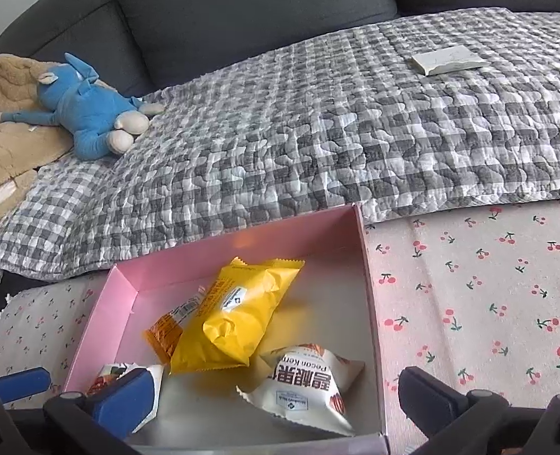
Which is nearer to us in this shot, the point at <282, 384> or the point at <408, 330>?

the point at <282, 384>

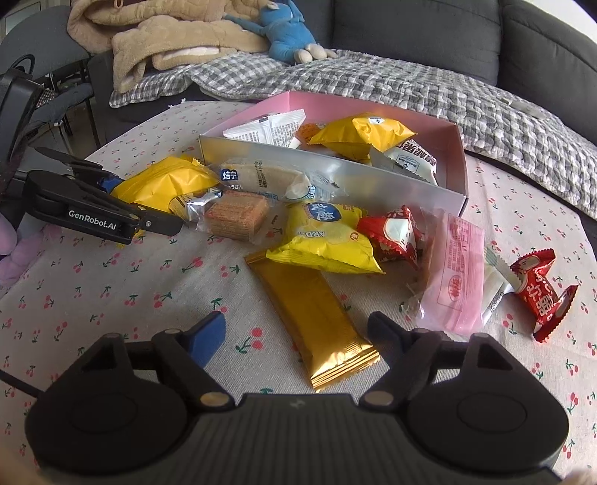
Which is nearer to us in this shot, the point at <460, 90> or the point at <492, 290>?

the point at <492, 290>

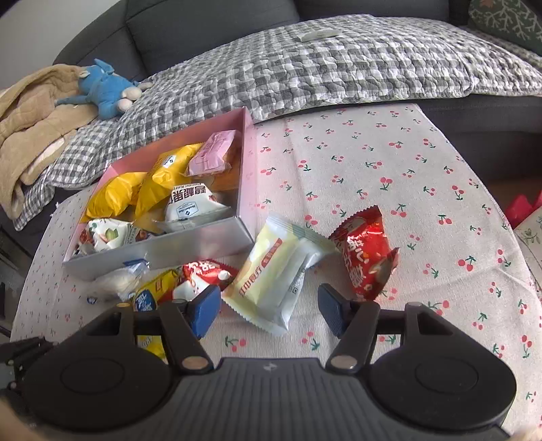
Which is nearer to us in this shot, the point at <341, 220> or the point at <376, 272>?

the point at <376, 272>

